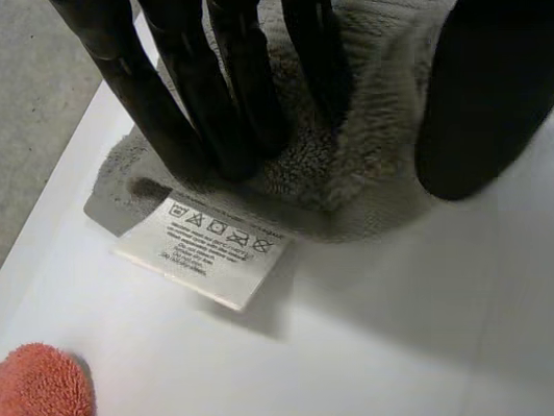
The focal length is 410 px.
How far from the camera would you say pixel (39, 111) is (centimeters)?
50.6 centimeters.
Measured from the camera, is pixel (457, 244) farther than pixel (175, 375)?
No.
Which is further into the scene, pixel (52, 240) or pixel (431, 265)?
Pixel (52, 240).
